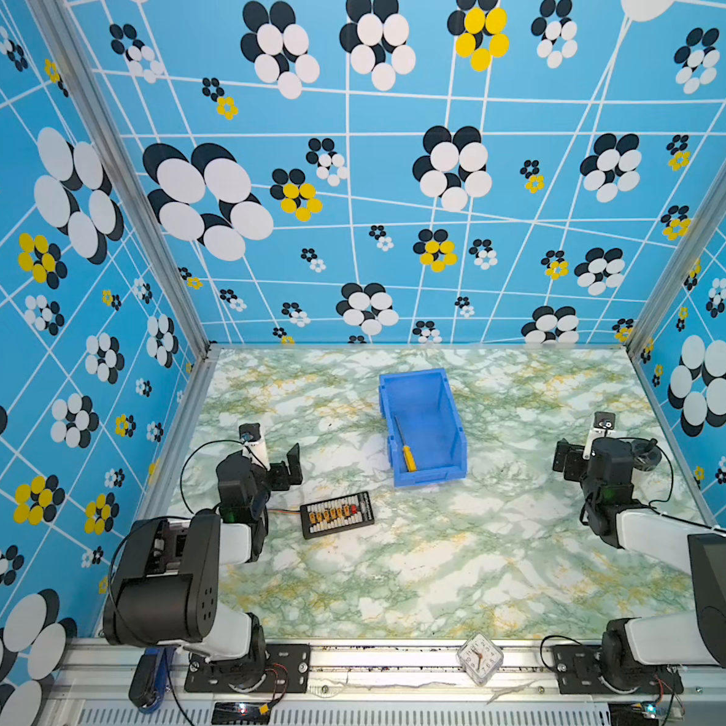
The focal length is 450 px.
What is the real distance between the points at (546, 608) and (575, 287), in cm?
72.8
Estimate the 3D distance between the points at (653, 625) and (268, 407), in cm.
86.5
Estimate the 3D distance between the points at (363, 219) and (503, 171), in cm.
30.7
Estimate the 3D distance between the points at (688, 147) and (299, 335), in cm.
95.8
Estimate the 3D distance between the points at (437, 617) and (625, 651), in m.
0.30
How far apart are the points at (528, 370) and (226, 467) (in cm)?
78.2
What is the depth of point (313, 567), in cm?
86.3
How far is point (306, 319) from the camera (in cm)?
120.8
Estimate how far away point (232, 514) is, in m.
0.73
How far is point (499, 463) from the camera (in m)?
1.00
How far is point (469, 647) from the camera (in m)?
0.76
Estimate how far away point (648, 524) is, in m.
0.60
